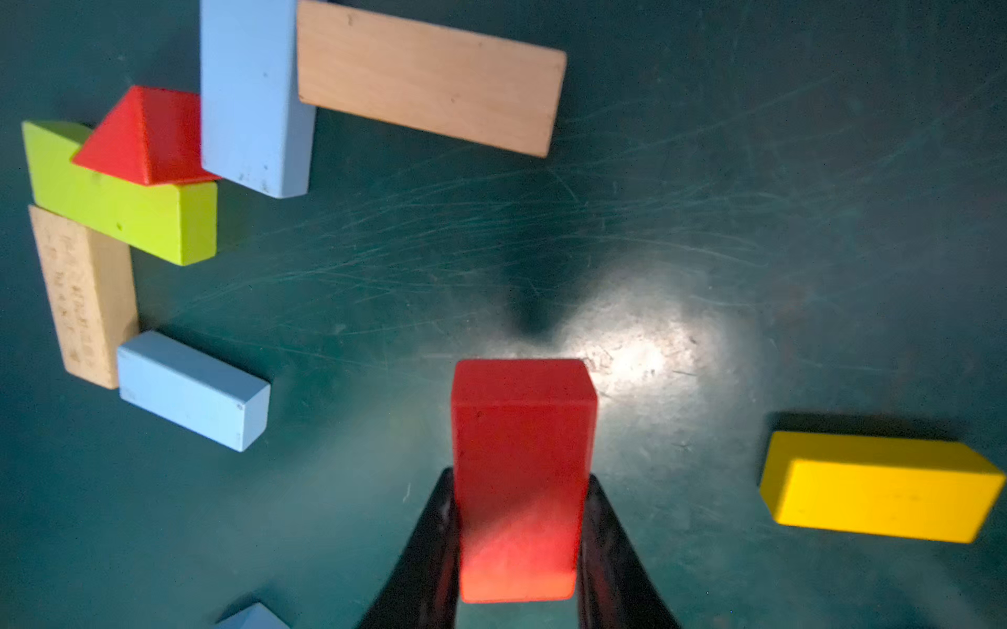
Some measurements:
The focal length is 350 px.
How wide must the gripper open to fit around the red block at column 522, row 404?
A: 7 millimeters B: 18 millimeters C: 11 millimeters D: 30 millimeters
-> D
Any idea how far the yellow block at column 903, row 488 is from the red block at column 522, row 404?
A: 142 millimeters B: 210 millimeters
-> A
teleop here, will the light blue block at column 173, row 381 fit between the pads at 13 millimeters open?
A: Yes B: No
-> B
wondering how long the red block at column 522, row 404 is
A: 116 millimeters B: 59 millimeters
-> B
Would you say the yellow block at column 903, row 488 or the light blue block at column 173, row 381 is farther from the camera?
A: the light blue block B: the yellow block
-> A
